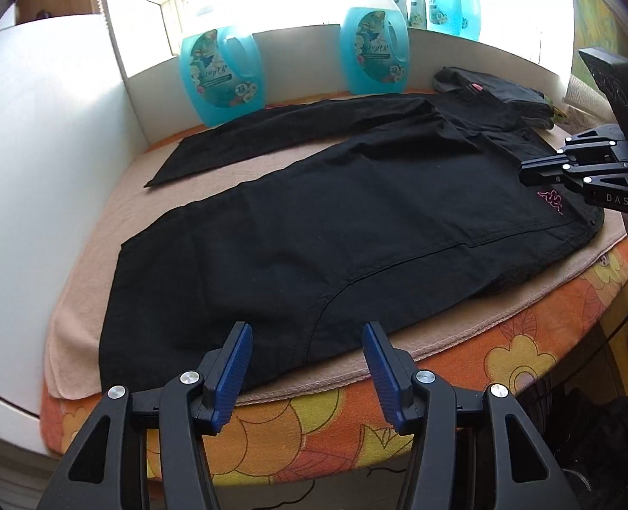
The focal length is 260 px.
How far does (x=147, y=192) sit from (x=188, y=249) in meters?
0.19

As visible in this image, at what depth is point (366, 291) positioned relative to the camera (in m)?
0.16

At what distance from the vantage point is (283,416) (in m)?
0.12

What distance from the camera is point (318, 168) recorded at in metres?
0.27

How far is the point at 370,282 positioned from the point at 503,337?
0.330 ft

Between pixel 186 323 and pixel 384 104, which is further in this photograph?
pixel 384 104

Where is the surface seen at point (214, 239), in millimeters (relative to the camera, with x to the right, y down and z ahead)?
(-85, -13, 211)

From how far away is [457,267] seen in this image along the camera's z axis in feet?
0.54

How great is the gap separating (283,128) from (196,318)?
27.6 cm

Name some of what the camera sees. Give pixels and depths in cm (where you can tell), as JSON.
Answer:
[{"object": "orange flowered cloth", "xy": [515, 359], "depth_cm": 11.9}, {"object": "window", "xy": [517, 17]}, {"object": "beige towel", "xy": [79, 317]}]

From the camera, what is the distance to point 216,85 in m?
0.41

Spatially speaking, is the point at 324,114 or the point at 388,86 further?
the point at 388,86

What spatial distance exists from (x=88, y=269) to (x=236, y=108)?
1.364ft

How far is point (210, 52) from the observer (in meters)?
0.36

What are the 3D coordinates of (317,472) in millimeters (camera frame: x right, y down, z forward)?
(3, 111, 98)

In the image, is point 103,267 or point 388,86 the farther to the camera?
point 388,86

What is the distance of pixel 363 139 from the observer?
281 mm

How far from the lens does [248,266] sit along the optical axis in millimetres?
186
